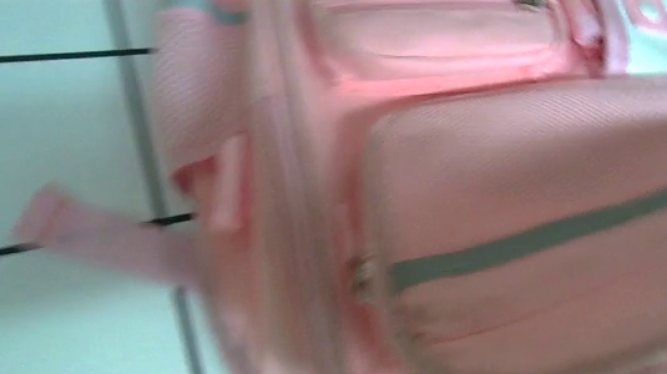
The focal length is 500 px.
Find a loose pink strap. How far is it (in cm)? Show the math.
Location: (106, 238)
Edges: (25, 210), (199, 263)
Span in pixels = sqrt((199 - 25)^2 + (263 - 210)^2) = 182 px
Physical span ≈ 7.9 cm
Distance from the camera = focal length * physical span / span in pixels = 500 * 7.9 / 182 = 21.7 cm
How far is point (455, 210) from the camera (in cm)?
16.6
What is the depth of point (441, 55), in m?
0.196
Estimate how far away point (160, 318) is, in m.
0.223
